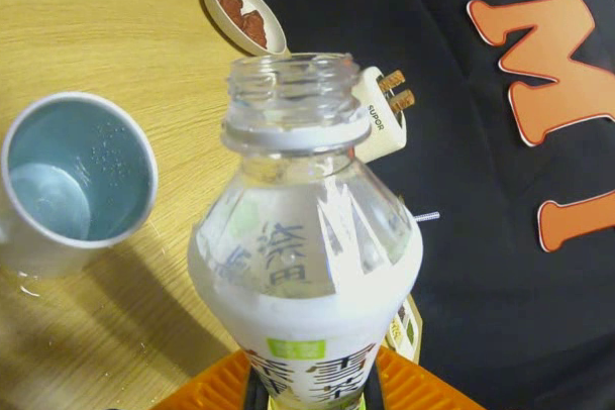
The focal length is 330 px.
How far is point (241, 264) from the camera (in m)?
0.067
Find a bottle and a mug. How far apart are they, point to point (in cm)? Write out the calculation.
Bottle: at (305, 250), depth ~ 6.5 cm
Mug: at (72, 180), depth ~ 17.4 cm
Difference in the image plane ~ 16.2 cm
Depth difference = 17.4 - 6.5 = 10.9 cm
Straight-line distance = sqrt(difference in the image plane**2 + depth difference**2) = sqrt(16.2**2 + 10.9**2) = 19.5 cm
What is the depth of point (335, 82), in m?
0.061
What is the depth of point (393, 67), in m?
0.584
